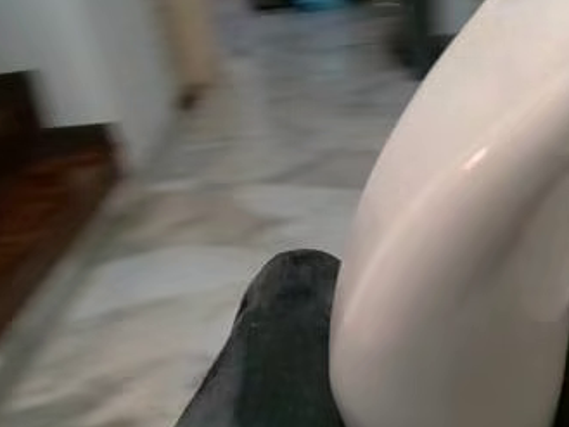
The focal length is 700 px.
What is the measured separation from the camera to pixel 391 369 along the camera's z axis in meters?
0.055

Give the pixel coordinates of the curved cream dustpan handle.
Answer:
(516,189)

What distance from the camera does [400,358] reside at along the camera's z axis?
5.5 centimetres

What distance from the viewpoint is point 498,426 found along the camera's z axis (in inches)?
2.24

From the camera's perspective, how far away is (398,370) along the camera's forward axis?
5.5 cm

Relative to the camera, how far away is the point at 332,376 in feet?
0.204

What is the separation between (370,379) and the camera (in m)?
0.057

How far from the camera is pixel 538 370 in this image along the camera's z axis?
56 millimetres

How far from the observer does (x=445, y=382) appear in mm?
55
